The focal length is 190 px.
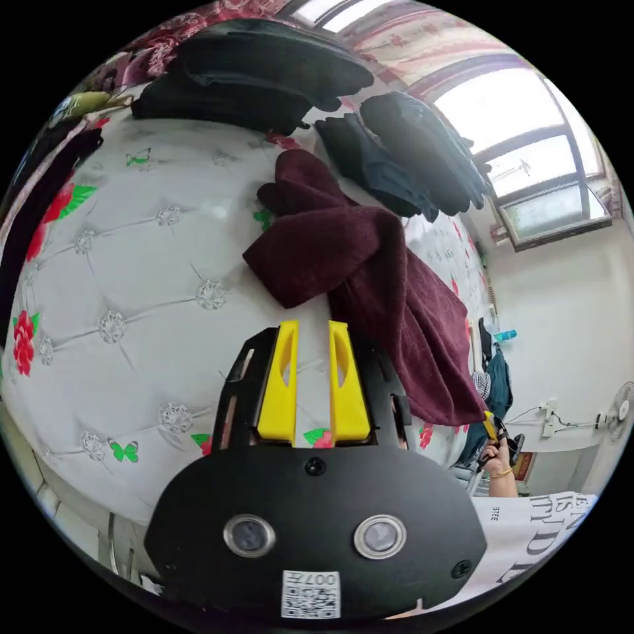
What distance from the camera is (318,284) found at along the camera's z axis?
191 millimetres

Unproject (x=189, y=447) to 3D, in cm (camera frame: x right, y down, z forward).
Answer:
(-12.2, 11.8, 12.5)

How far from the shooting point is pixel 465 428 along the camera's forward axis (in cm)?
53.3

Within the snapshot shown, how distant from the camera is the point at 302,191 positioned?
0.191m

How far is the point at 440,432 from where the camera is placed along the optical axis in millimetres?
379

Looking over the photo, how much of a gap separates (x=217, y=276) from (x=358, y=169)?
0.327 metres

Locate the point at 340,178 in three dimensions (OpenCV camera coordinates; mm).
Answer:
(45, -290, 311)

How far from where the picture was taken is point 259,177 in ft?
0.698

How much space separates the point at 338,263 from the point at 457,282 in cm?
69.3

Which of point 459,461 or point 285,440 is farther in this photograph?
point 459,461

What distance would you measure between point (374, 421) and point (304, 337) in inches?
6.06

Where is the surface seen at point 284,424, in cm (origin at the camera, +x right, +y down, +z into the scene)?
(-1.3, 3.9, 6.3)

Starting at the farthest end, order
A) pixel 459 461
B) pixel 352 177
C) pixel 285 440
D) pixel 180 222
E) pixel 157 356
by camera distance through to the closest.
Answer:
1. pixel 459 461
2. pixel 352 177
3. pixel 180 222
4. pixel 157 356
5. pixel 285 440

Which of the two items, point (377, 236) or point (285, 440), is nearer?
point (285, 440)

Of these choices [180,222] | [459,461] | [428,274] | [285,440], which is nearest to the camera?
[285,440]

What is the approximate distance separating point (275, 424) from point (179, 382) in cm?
13.2

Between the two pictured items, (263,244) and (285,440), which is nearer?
(285,440)

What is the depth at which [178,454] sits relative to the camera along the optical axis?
0.117 meters

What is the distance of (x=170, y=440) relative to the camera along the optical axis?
11.6cm

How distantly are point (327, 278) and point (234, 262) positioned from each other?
101mm

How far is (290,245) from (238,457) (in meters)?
0.173

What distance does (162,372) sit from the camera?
128mm

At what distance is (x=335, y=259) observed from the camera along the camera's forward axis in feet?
0.596
